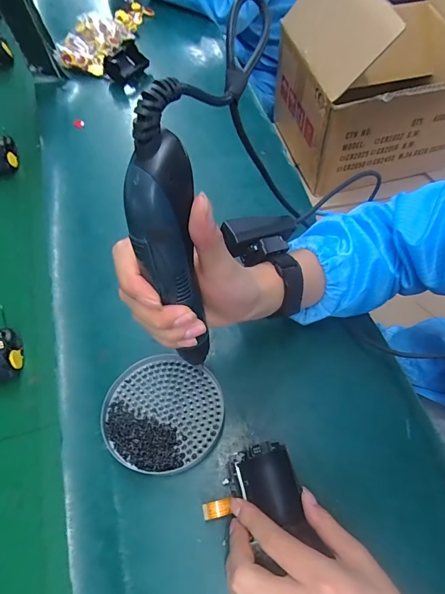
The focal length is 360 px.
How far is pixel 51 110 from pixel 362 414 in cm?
66.7

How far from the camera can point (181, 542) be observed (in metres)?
0.30

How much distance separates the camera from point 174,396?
35.9cm

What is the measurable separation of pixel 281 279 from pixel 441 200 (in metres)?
0.17

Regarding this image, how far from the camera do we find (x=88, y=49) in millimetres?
718

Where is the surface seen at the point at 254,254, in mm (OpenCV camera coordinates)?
(33, -37, 337)

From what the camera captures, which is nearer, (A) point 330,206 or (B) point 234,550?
(B) point 234,550

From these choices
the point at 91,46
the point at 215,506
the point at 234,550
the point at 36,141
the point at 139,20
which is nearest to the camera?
the point at 234,550

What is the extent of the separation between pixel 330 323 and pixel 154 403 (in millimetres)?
210

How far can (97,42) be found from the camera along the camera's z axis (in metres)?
0.72

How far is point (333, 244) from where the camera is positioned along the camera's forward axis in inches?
14.43

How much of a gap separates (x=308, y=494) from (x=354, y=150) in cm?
67.7

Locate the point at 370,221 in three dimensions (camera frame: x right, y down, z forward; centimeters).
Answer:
(16.0, -7.8, 37.5)

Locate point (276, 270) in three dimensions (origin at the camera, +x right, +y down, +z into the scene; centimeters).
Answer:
(5.1, -2.2, 32.5)

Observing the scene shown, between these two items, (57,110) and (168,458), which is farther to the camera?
(57,110)

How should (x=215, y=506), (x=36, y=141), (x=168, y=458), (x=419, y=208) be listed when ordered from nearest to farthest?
(x=215, y=506) < (x=168, y=458) < (x=419, y=208) < (x=36, y=141)

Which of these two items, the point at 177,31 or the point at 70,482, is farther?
the point at 177,31

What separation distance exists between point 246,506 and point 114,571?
0.422 feet

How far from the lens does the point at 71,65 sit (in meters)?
0.71

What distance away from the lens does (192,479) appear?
322 mm

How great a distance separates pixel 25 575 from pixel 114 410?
156mm

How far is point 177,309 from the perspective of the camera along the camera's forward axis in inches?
10.10

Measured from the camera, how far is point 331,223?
37.8cm
